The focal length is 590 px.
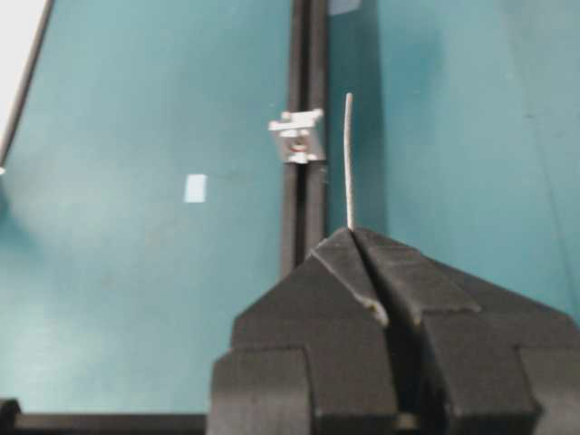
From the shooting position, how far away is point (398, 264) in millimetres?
113

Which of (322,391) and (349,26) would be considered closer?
(322,391)

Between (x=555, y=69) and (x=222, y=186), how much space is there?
0.190 meters

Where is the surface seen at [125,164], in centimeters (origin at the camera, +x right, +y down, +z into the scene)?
(-9.5, -3.6, 34.7)

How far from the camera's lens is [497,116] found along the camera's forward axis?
30.9 cm

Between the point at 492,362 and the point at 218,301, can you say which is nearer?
the point at 492,362

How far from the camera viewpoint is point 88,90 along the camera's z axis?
1.252 ft

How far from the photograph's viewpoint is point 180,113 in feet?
1.169

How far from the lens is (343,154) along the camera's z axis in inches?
12.55

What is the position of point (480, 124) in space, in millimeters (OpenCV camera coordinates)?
(102, -53, 309)

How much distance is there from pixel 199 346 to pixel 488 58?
221 mm

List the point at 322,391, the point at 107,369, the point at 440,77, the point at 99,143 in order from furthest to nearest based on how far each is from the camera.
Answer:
the point at 99,143
the point at 440,77
the point at 107,369
the point at 322,391

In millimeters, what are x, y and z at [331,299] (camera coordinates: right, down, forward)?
(7, 12, 94)

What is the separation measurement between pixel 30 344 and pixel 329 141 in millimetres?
189

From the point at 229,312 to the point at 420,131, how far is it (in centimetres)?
13.9

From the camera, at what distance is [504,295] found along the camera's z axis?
0.093m

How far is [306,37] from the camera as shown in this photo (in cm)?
31.5

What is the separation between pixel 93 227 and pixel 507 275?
0.719 ft

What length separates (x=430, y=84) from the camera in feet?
1.075

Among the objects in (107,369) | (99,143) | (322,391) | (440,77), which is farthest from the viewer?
(99,143)

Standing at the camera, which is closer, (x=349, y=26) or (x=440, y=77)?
(x=440, y=77)

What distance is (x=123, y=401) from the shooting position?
281 mm
